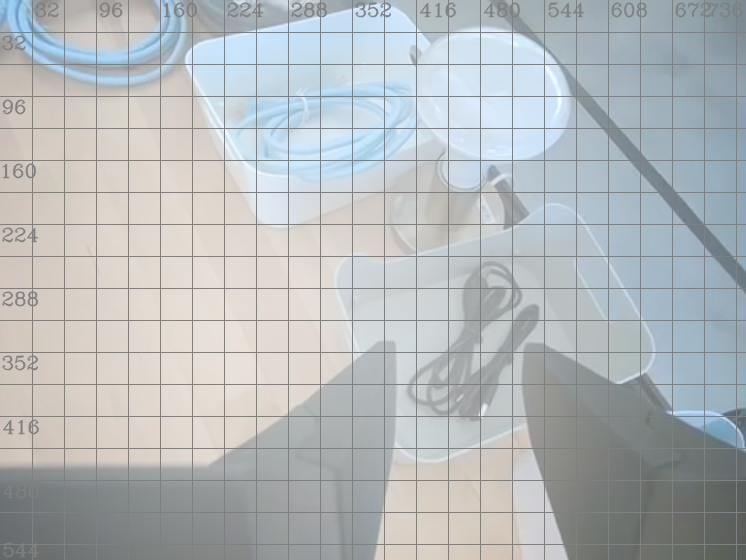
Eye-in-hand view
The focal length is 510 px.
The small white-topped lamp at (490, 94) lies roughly 8.9 in from the fingertips.
